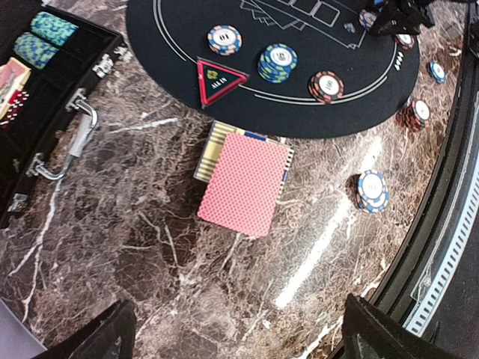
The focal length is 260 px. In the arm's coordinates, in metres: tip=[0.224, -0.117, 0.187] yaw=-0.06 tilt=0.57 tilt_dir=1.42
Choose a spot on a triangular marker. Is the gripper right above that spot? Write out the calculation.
Triangular marker: pixel (218, 80)
Where the gripper would land: (228, 256)
Error right in the picture ~ -0.009 m
Error up in the picture ~ 0.201 m
Picture right, in the arm's axes = (cos(yaw), sin(yaw)) = (cos(-0.06), sin(-0.06)) = (0.998, -0.060)
Picture up, in the arm's axes = (-sin(yaw), cos(yaw)) = (0.060, 0.998)
Move = error right * picture right + error up * picture up = -0.009 * (0.998, -0.060) + 0.201 * (0.060, 0.998) = (0.003, 0.201) m
Goal = tip + move = (0.224, -0.117) + (0.003, 0.201) = (0.227, 0.084) m
Distance to move = sqrt(0.003**2 + 0.201**2) = 0.201 m
Lined up (within 0.02 m)? 0.201 >= 0.02, so no
